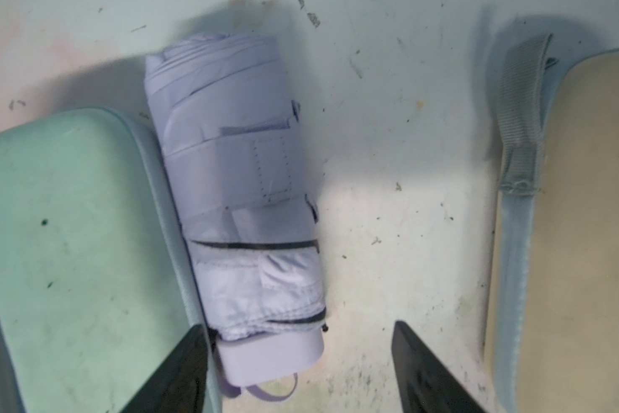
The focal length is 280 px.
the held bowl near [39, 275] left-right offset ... No held bowl visible
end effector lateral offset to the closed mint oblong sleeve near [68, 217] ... Left: 9.5 cm
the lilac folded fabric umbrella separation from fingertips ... 6.6 cm
